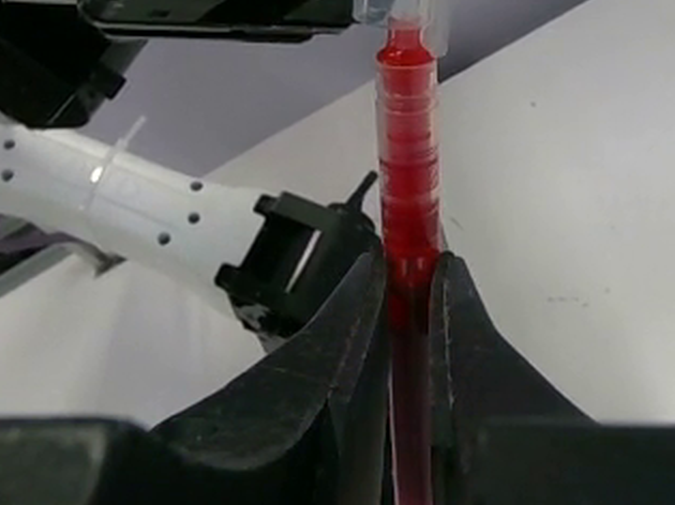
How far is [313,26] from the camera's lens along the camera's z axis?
0.590 ft

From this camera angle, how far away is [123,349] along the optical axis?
74.1 centimetres

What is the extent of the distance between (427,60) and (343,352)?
48 millimetres

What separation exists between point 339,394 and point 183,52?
671 mm

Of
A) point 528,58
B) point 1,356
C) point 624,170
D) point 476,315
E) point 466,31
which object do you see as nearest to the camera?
point 476,315

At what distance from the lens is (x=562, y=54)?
2.128ft

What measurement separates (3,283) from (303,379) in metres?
0.901

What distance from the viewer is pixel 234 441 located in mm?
74

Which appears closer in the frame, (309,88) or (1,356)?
(309,88)

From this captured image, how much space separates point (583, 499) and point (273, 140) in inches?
30.35

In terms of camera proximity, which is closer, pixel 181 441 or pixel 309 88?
pixel 181 441

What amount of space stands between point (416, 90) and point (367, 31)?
0.621 meters

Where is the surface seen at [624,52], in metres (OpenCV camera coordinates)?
(0.219, -0.152, 0.610)

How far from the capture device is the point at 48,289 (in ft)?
2.820

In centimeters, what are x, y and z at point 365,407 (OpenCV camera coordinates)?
(0.3, 1.7, 9.4)

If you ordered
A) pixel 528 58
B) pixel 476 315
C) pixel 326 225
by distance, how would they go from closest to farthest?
pixel 476 315, pixel 326 225, pixel 528 58

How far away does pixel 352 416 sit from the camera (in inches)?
3.20

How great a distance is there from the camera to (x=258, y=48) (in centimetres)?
72.6

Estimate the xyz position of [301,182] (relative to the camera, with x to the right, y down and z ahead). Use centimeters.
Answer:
(-3.0, -6.1, 73.1)

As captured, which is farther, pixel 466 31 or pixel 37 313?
pixel 37 313

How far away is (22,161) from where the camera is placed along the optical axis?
19.48 inches

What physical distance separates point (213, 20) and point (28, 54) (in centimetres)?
14.6

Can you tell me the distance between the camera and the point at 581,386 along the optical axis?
48.3 centimetres
